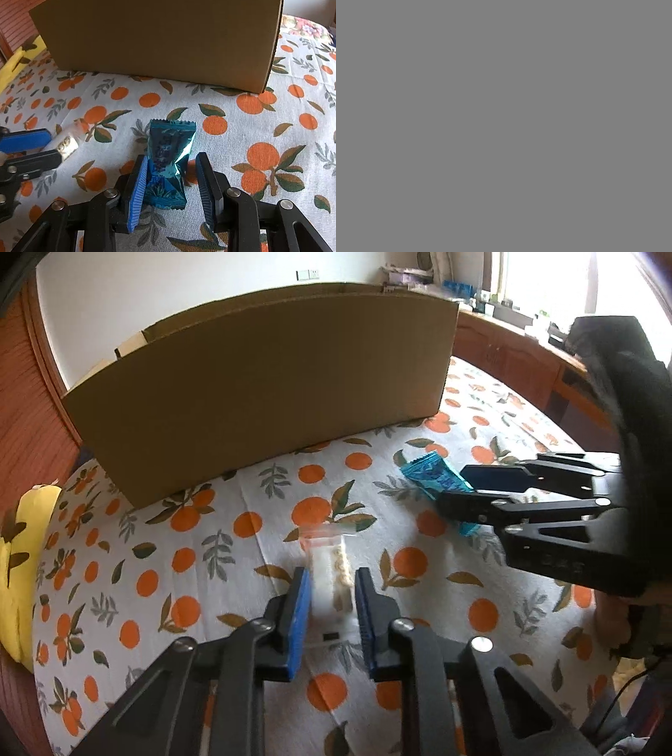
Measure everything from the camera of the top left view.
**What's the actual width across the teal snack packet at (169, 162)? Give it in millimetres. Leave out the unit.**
25

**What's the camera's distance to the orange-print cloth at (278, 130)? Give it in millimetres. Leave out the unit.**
133

